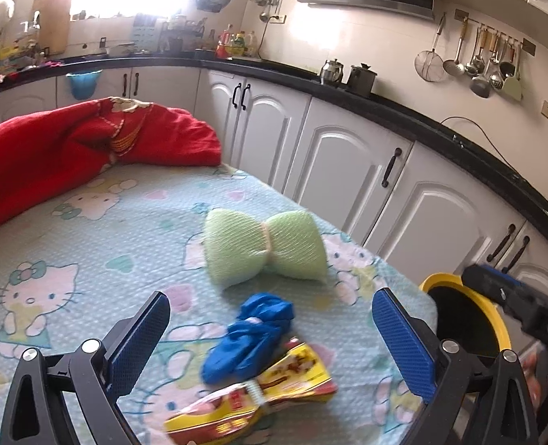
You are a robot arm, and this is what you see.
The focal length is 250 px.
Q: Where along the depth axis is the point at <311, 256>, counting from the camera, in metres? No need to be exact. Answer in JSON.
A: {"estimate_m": 0.25}
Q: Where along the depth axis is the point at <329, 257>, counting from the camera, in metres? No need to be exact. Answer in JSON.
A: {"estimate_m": 0.31}
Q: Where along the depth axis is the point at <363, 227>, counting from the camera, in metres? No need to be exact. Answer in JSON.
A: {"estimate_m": 0.79}
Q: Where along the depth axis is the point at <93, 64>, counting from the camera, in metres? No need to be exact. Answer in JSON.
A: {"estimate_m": 0.79}
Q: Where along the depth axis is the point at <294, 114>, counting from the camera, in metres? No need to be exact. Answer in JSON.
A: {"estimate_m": 0.87}
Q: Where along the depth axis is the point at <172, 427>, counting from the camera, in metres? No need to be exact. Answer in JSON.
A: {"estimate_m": 0.10}
